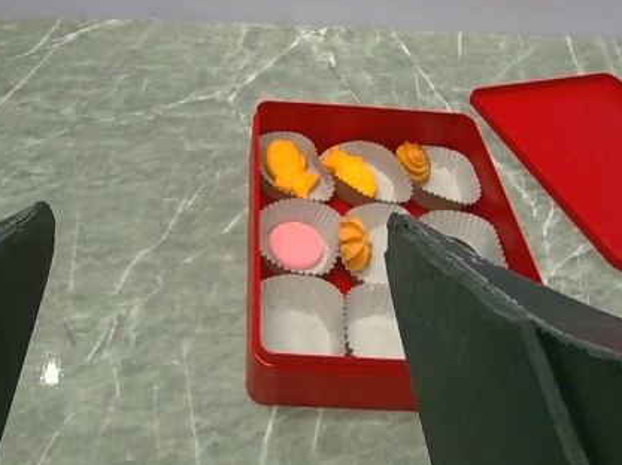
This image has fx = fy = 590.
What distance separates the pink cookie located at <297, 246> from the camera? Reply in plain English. Relative to the camera, the pink cookie located at <297, 246> sits at a depth of 474mm.
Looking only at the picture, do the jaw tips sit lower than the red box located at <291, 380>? No.
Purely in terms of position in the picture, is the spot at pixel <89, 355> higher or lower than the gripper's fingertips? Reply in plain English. The spot at pixel <89, 355> is lower in the picture.
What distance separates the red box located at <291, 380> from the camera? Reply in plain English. Relative to the camera, the red box located at <291, 380> sits at a depth of 359mm.
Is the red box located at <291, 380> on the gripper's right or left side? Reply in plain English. The red box located at <291, 380> is positioned to the gripper's right.
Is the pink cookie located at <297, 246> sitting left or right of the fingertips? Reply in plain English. In this image, the pink cookie located at <297, 246> sits on the gripper's right.
